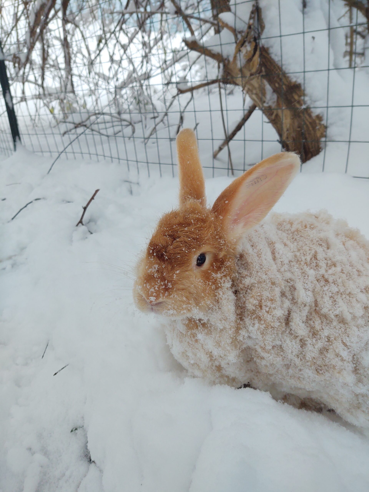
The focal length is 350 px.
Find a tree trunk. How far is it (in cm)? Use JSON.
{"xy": [270, 88], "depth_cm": 85.5}
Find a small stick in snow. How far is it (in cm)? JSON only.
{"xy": [224, 123], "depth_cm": 92.4}
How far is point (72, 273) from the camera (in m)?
0.633
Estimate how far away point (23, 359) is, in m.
0.482
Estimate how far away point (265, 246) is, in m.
0.414
